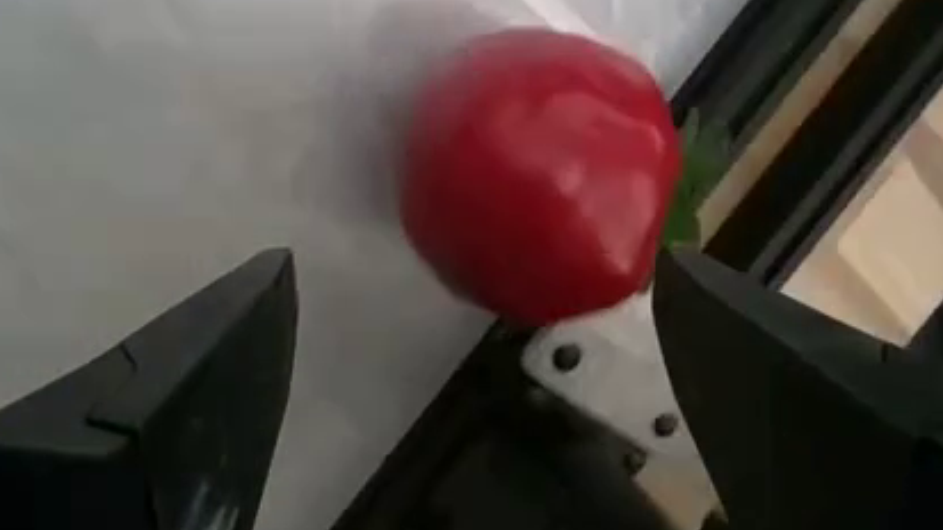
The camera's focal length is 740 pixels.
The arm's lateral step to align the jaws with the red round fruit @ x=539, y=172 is 0.017 m to the right.
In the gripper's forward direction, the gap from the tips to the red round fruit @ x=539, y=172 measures 0.047 m.
